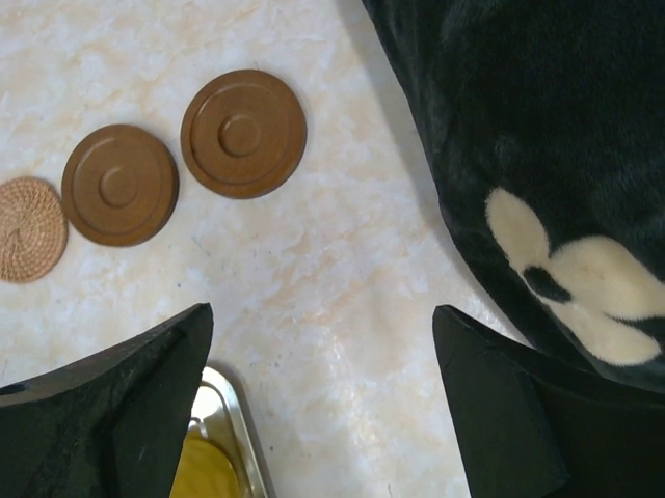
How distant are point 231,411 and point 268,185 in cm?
18.5

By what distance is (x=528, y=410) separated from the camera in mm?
81

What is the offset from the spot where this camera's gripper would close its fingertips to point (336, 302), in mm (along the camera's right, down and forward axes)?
(7, 20, 177)

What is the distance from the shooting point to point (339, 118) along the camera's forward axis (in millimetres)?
335

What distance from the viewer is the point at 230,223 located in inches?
13.59

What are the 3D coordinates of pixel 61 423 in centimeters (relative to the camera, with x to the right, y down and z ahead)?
(-4.4, 2.8, 6.5)

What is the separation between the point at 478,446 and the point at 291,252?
9.61 inches

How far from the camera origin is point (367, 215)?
32.6cm

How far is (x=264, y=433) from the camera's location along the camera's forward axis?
32.9cm

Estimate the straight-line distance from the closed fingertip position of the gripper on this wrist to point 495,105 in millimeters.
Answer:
109

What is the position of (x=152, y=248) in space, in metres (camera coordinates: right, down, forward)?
(-0.158, -0.003, 0.356)

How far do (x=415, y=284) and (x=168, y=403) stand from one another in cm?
23.4

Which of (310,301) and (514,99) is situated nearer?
(514,99)

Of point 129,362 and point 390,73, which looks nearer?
point 129,362

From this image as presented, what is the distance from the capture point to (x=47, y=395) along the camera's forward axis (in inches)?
2.69

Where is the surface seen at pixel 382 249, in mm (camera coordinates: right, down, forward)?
(40, -2, 322)

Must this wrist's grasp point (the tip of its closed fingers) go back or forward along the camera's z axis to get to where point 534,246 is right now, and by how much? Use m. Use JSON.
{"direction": "forward", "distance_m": 0.035}

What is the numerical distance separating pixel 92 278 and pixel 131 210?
74 millimetres

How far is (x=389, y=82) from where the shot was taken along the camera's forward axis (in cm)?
32.9

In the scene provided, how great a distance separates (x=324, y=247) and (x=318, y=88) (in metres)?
0.133

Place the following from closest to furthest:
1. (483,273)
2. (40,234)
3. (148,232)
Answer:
(483,273) < (148,232) < (40,234)

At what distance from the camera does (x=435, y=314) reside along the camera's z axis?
14.6 cm

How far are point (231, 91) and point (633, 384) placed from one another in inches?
13.38

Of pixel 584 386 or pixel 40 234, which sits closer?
pixel 584 386

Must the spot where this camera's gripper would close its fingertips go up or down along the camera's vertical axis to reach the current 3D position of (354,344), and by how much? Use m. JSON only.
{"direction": "down", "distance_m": 0.053}

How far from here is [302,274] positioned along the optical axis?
1.089 ft

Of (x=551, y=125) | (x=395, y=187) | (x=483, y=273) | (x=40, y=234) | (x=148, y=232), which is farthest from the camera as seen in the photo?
(x=40, y=234)
